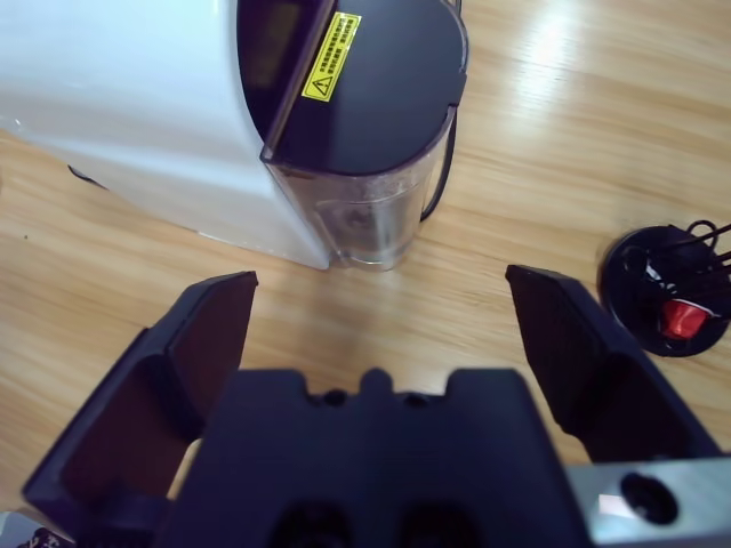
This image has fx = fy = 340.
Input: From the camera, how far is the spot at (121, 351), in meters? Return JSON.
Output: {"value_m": 0.296}
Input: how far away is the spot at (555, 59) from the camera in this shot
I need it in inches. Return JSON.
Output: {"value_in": 13.2}
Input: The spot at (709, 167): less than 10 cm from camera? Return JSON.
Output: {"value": false}
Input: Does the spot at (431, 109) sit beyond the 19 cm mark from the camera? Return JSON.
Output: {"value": false}
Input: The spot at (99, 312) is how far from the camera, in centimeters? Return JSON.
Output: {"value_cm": 30.4}
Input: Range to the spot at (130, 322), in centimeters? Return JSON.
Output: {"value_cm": 30.1}
